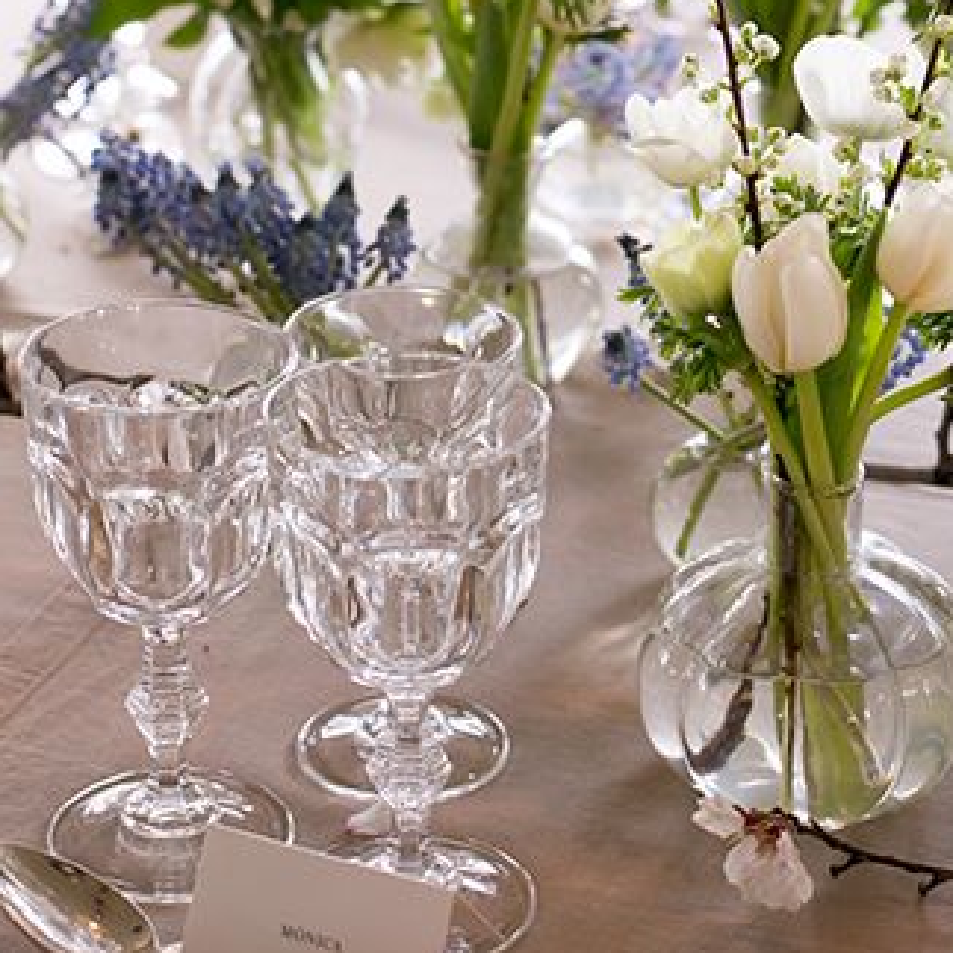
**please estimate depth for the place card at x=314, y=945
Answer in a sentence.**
It's about 4.1 feet away.

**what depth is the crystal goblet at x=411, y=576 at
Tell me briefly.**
Around 4.2 feet.

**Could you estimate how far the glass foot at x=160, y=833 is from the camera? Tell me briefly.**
4.4 feet from the camera.

